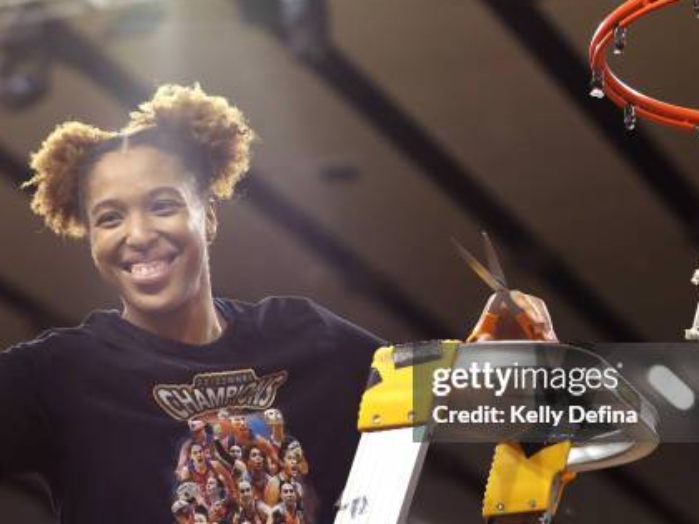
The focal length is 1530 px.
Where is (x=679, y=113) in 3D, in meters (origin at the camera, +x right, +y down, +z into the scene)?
(0.62, -0.28, 2.90)

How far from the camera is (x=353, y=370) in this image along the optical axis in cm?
243

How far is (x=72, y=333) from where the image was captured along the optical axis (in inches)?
95.8

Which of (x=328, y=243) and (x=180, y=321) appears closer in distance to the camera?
(x=180, y=321)

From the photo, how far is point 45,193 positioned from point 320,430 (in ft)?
2.12

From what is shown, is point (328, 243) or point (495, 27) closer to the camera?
point (495, 27)

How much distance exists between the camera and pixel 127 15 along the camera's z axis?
5.48 meters

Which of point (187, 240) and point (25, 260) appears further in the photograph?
point (25, 260)

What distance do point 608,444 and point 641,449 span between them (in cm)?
4

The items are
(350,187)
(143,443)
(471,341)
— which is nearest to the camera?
(471,341)

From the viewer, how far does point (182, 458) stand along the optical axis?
2.32m

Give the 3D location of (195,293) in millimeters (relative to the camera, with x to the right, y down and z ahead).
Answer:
(-255, 52, 2538)

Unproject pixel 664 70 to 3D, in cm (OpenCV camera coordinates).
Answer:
(117, -71, 575)

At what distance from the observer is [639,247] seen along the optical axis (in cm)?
737

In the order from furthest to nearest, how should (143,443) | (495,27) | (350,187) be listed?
(350,187)
(495,27)
(143,443)

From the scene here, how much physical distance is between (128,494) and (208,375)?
0.24m

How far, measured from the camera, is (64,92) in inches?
241

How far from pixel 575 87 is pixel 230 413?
12.7 ft

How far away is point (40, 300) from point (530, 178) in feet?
8.65

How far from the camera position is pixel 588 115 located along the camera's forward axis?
6.16 metres

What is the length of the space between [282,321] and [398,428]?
0.75m

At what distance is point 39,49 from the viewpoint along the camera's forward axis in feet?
18.1

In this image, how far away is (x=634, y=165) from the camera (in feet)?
21.6
